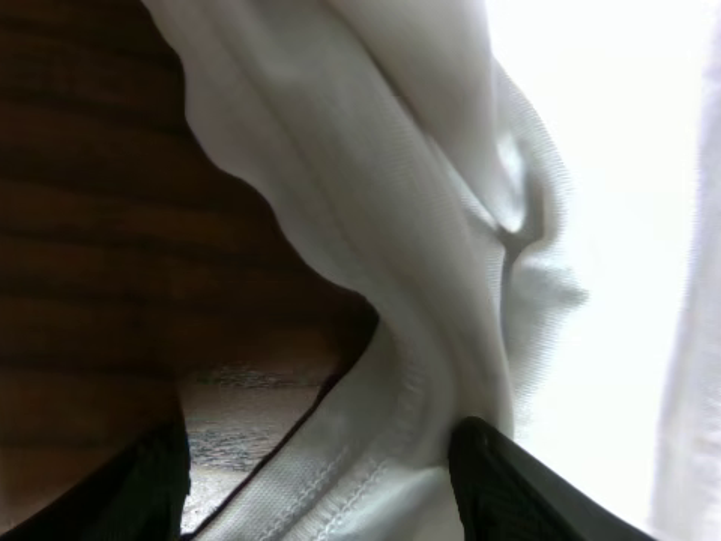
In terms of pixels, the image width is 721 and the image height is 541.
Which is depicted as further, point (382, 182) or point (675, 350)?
point (675, 350)

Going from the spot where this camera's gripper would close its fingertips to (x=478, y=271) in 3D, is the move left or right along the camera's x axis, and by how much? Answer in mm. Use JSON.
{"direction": "right", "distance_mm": 33}

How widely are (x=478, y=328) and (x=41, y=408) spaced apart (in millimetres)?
85

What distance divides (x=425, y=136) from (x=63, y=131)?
0.065 m

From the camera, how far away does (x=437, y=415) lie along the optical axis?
102 millimetres

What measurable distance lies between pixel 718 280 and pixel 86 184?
15.1 centimetres

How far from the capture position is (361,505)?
0.335 feet

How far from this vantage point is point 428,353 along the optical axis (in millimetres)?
101

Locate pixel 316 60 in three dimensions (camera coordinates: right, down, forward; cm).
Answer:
(-0.8, -3.7, 8.6)

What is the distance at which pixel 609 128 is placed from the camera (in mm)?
113

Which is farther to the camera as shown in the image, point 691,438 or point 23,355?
point 691,438

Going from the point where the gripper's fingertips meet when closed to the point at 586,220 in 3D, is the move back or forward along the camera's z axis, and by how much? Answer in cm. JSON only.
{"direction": "forward", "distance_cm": 1.9}

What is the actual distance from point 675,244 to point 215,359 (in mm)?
113

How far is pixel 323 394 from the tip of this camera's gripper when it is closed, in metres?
0.011

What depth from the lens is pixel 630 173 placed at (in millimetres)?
117

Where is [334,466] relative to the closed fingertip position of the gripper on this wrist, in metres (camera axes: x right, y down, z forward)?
(0.003, 0.007, 0.006)

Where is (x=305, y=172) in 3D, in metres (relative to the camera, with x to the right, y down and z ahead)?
(-0.010, -0.018, 0.091)

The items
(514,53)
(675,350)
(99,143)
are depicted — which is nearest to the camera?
(99,143)

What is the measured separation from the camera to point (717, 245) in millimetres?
131

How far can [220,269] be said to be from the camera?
0.091m

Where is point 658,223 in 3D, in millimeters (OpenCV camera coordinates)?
(71, -11, 123)

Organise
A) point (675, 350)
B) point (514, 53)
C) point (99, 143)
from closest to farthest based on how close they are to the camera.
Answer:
point (99, 143) < point (514, 53) < point (675, 350)

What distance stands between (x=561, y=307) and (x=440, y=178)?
0.044 metres

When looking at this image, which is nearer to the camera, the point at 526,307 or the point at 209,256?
the point at 209,256

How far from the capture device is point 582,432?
12.6 cm

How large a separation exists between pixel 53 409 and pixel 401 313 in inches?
2.68

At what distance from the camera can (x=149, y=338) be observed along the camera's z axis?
88mm
